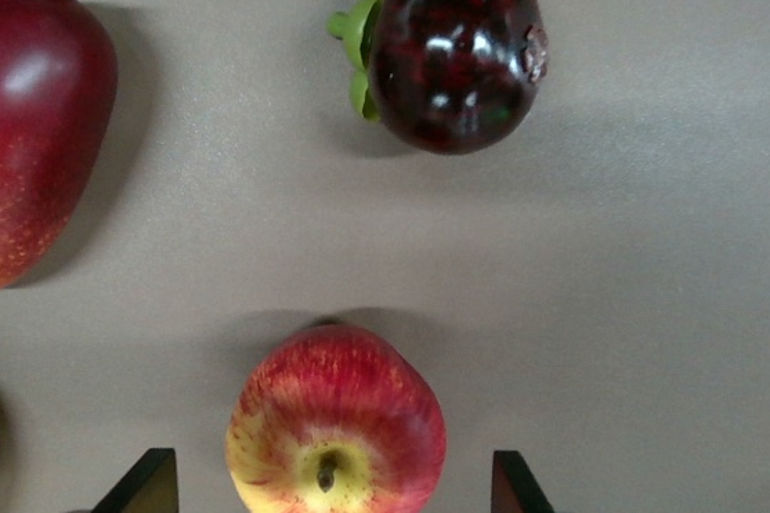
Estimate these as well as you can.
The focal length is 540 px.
Is the gripper's aim off the apple at 337,433 by no more than 1 inch? Answer in JSON. -> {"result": true}
